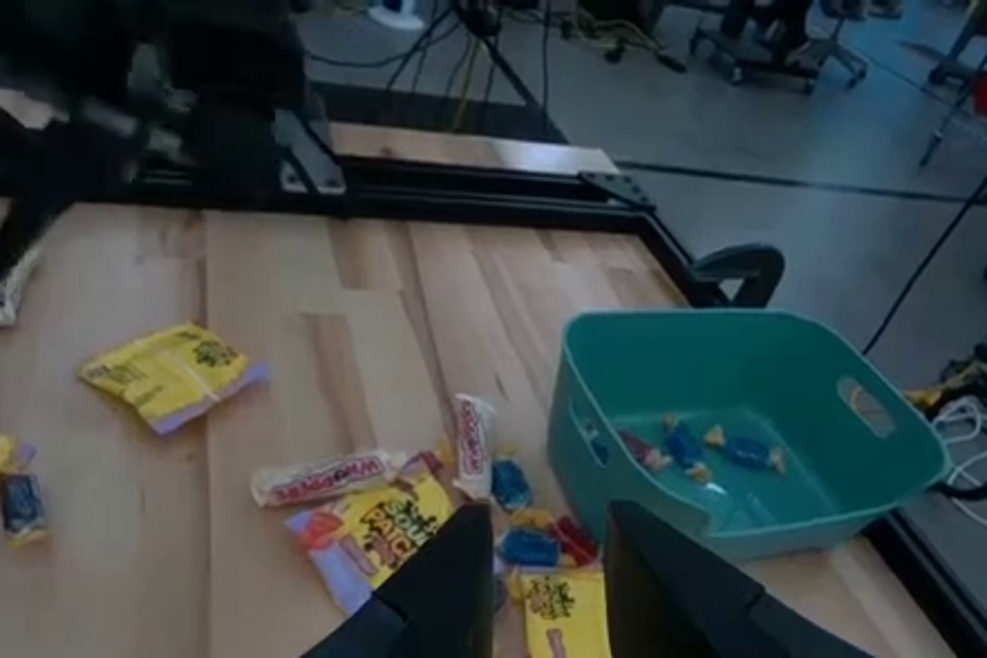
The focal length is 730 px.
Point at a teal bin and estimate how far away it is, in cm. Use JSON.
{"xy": [739, 392], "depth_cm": 50.3}
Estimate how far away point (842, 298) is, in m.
2.54
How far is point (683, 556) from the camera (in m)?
0.08
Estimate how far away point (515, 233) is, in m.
0.64
